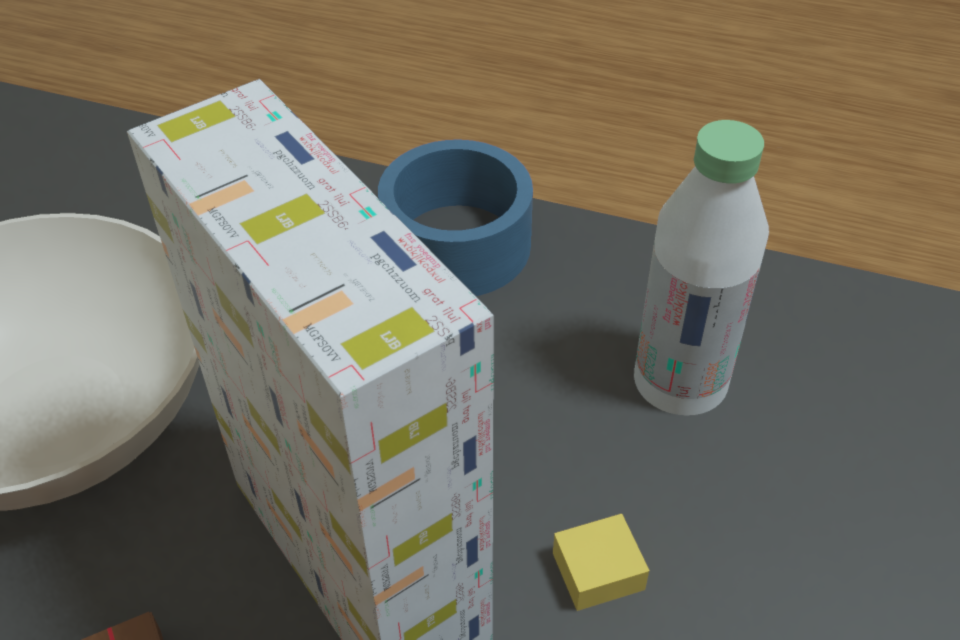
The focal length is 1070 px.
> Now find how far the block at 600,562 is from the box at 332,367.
0.245 meters
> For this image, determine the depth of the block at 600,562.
0.516 meters
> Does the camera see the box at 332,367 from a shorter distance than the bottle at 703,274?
yes
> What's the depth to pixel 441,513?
0.392 meters
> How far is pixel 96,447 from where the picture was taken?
0.582 meters
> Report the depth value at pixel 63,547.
0.545 meters
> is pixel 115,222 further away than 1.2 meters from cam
no
